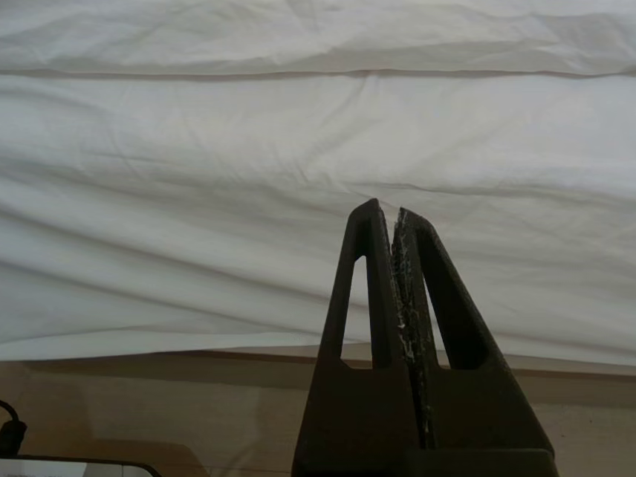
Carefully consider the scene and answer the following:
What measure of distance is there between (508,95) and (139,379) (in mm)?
730

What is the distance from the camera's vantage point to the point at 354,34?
0.335m

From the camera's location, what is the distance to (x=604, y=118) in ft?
1.073

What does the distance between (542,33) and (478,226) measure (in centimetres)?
14.3

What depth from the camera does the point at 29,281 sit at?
1.561ft

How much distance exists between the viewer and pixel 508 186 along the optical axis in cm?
33.1

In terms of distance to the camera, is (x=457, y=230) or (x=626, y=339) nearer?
(x=457, y=230)

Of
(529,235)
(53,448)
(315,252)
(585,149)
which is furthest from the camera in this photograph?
(53,448)

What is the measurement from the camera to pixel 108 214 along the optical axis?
1.296 ft

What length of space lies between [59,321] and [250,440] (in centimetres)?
37.0

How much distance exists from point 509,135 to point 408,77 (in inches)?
3.32

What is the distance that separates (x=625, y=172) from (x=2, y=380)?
36.86 inches

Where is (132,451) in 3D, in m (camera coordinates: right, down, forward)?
(-0.280, 0.325, 0.751)

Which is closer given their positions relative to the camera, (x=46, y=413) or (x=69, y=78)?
(x=69, y=78)

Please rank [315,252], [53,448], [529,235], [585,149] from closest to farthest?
1. [585,149]
2. [529,235]
3. [315,252]
4. [53,448]

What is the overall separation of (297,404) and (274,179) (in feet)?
1.767

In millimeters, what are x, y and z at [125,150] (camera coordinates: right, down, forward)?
(-138, -63, 359)

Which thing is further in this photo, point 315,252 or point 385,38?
point 315,252

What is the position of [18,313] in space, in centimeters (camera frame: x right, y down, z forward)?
(-29.6, 7.5, 50.3)

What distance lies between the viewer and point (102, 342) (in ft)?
1.668

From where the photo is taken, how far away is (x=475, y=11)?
32.4cm

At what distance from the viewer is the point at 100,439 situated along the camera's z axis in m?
0.762

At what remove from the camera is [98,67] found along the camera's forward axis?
14.25 inches
